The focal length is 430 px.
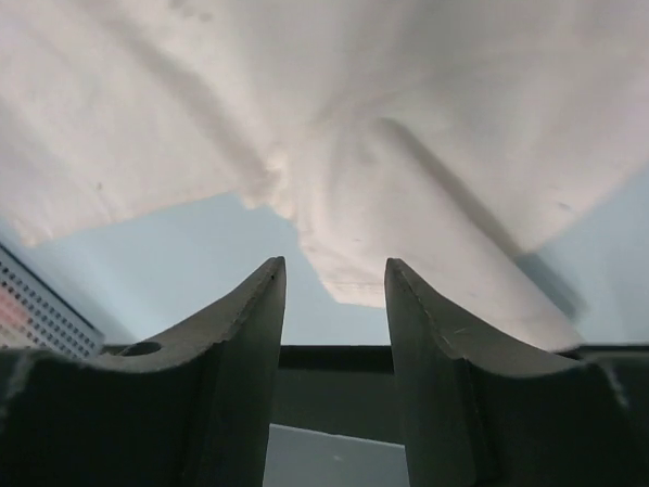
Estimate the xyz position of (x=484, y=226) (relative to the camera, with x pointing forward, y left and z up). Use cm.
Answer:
(20.2, -7.7, 0.8)

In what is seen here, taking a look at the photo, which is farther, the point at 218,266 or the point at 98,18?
the point at 218,266

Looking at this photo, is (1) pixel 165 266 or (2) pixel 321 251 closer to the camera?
(2) pixel 321 251

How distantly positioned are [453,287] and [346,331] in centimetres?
10.0

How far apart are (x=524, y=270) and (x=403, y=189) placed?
0.07 m

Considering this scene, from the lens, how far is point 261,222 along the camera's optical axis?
0.27 meters

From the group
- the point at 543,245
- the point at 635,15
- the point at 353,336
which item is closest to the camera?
the point at 635,15

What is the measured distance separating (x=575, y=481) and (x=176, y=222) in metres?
0.30

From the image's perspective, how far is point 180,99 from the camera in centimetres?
23.2

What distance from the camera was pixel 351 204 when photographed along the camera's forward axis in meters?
0.23

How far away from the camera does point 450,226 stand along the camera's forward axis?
21.0 cm

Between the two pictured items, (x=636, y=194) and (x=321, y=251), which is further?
(x=321, y=251)

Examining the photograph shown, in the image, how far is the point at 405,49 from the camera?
0.546 feet

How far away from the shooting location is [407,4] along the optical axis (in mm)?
157

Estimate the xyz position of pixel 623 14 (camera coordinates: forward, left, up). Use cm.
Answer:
(13.2, -9.5, 7.3)

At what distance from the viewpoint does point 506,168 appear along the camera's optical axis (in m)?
0.18

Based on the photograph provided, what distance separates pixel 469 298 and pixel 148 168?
219 mm

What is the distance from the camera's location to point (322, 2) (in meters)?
0.17

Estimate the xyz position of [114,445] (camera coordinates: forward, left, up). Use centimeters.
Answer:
(4.8, 2.4, -2.3)

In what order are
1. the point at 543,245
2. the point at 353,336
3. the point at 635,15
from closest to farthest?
the point at 635,15, the point at 543,245, the point at 353,336

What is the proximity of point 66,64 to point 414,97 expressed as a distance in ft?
0.68

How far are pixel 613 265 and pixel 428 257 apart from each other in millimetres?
86

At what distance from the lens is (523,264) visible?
0.21m
